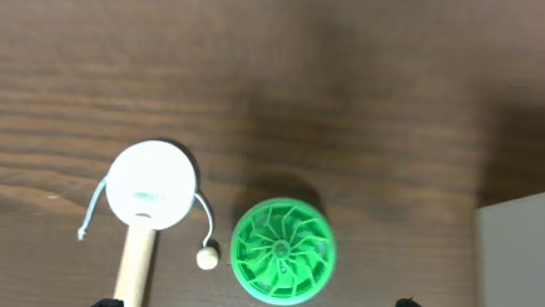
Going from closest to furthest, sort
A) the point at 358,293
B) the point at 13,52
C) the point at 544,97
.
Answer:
1. the point at 358,293
2. the point at 544,97
3. the point at 13,52

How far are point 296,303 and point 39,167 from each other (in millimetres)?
173

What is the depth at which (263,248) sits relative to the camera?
0.197m

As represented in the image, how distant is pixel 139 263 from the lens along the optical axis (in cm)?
20.9

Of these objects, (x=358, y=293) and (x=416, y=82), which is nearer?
(x=358, y=293)

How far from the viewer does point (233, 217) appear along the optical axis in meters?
0.227

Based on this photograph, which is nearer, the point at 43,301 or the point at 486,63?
the point at 43,301

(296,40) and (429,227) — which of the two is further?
(296,40)

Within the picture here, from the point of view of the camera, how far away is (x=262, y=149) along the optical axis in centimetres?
23.6

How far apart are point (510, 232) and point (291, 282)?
104 millimetres

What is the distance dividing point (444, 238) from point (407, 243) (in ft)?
0.063

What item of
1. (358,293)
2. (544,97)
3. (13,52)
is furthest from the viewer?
(13,52)

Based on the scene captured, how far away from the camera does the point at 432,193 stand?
0.738ft

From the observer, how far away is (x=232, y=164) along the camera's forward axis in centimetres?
23.5

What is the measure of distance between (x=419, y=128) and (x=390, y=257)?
7.4 cm

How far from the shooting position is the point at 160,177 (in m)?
0.224

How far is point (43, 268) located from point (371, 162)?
0.198 meters

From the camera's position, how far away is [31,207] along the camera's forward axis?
23.4cm

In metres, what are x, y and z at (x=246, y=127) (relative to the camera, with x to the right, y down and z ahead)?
(-0.016, -0.015, 0.240)

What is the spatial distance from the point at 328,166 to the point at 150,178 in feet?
0.328

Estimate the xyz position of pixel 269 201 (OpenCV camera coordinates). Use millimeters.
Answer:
(-2, 24, 206)

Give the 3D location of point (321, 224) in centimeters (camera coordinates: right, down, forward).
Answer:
(2.4, 3.5, 20.0)

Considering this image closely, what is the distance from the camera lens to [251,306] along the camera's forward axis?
21.5 cm
